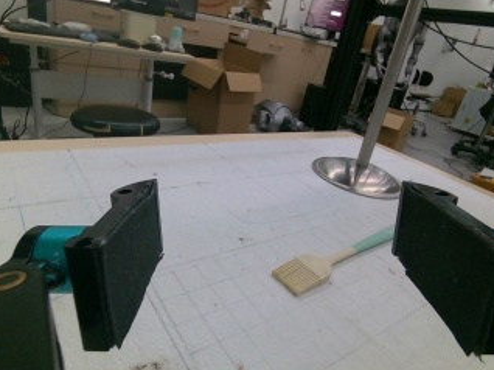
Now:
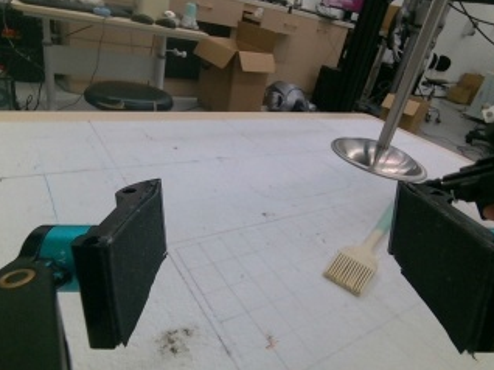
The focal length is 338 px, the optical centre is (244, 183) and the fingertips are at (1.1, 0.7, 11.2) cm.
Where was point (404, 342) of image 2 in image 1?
[377, 367]
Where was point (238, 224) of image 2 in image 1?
[214, 250]
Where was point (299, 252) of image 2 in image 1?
[274, 277]
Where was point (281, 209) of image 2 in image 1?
[259, 233]
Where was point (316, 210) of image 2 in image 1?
[293, 233]
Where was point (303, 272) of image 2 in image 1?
[278, 298]
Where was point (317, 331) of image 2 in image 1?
[290, 359]
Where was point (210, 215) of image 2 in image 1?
[186, 242]
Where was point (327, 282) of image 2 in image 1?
[301, 307]
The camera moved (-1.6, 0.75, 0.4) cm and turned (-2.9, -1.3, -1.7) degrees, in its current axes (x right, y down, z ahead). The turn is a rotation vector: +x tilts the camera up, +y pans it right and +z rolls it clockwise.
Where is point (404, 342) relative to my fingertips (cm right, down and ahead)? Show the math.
In image 1: (377, 367)
Lens distortion: small
Without the rotation = (377, 367) rotated by (2.9, 1.3, 1.7) degrees = (377, 351)
Parallax in x = 377 - 404 = -27 px
Pixels from centre = 377 - 244 = 133 px
Depth = (focal length · move right - pixels from centre · move ahead) / parallax = (338 · (-1.6) - 133 · 0.4) / (-27) = (-540.8 - 53.2) / (-27) = -594 / (-27) = 22.0 cm
Right of the camera ≈ 10.6 cm
Down from the camera ≈ 10.5 cm
Offset = (right, down, depth) - fingertips = (10.6, 10.5, 22.0) - (1.1, 0.7, 11.2) = (9.5, 9.8, 10.8) cm
Would the fingertips close on that exact spot? no
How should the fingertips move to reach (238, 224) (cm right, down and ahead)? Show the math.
In image 1: (214, 250)
Lens distortion: small
Without the rotation = (214, 250) rotated by (2.9, 1.3, 1.7) degrees = (220, 231)
Parallax in x = 220 - 238 = -18 px
Pixels from centre = 220 - 244 = -24 px
Depth = (focal length · move right - pixels from centre · move ahead) / parallax = (338 · (-1.6) - (-24) · 0.4) / (-18) = (-540.8 - (-9.6)) / (-18) = -531.2 / (-18) = 29.5 cm
Right of the camera = (x - centre x) · depth / focal length = (238 - 244) · 29.5 / 338 = -0.5 cm
Down from the camera = (y - centre y) · depth / focal length = (224 - 183) · 29.5 / 338 = 3.6 cm
Offset = (right, down, depth) - fingertips = (-0.5, 3.6, 29.5) - (1.1, 0.7, 11.2) = (-1.6, 2.9, 18.3) cm
Would the fingertips close on that exact spot? no
